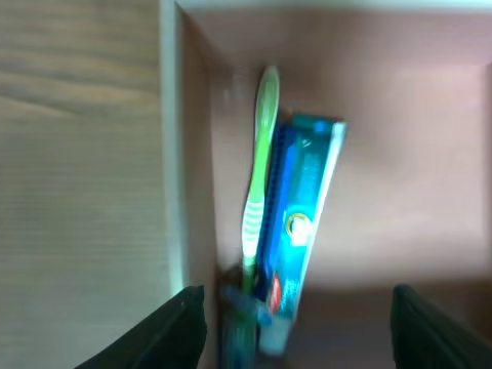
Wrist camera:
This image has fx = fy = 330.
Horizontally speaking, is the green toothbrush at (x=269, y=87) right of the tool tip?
No.
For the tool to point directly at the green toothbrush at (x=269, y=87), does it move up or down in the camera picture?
Up.
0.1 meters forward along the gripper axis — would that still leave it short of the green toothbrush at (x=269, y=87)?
Yes.
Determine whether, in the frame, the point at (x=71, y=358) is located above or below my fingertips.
Below.
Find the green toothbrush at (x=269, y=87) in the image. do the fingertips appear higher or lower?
Lower.
